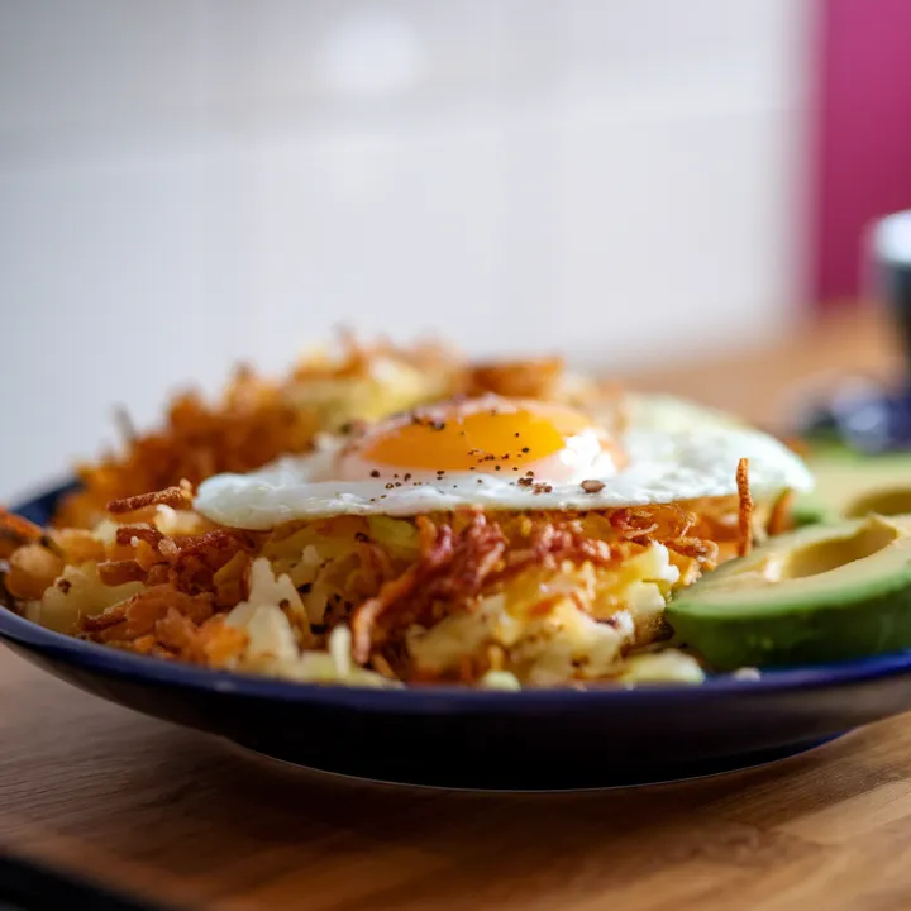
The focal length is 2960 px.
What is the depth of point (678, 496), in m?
0.66
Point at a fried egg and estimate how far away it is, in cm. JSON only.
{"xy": [510, 462], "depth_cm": 66.6}
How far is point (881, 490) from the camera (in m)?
0.72
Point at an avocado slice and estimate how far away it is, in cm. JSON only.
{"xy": [845, 591], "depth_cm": 59.2}
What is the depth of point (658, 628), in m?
0.61
